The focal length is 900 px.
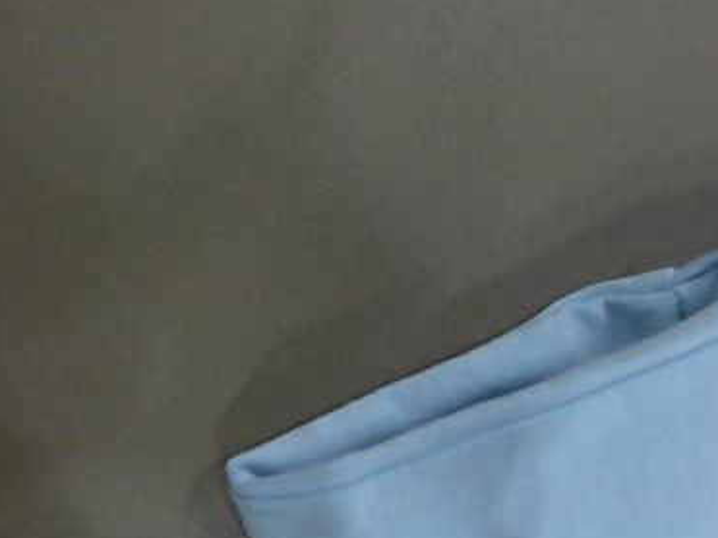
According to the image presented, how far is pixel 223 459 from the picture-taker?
0.505 ft

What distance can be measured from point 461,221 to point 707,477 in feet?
0.241

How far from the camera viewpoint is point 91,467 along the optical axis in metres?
0.145

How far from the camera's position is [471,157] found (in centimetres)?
16.6

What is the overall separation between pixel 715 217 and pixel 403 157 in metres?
0.074

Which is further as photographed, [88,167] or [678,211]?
[678,211]

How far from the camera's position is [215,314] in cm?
15.0

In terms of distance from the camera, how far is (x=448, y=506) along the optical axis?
6.41 inches

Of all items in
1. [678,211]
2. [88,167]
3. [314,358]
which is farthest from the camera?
[678,211]

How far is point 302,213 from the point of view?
6.05 inches

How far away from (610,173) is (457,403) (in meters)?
0.056

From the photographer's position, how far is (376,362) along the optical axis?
0.164 meters

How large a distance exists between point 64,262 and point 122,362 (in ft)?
0.062

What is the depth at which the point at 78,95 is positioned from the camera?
13.5 cm

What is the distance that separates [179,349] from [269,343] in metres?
0.016

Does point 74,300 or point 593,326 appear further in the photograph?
point 593,326

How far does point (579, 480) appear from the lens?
17.3 cm

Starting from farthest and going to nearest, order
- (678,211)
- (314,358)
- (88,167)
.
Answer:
(678,211)
(314,358)
(88,167)

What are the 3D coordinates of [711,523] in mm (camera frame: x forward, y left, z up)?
(189, -70, -51)

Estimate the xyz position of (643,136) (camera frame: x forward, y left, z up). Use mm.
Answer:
(182, -57, 27)

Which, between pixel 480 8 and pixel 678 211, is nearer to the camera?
pixel 480 8

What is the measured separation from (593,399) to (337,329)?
5.0 centimetres

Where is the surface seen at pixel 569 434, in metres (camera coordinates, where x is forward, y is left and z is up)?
(0.171, -0.039, -0.030)
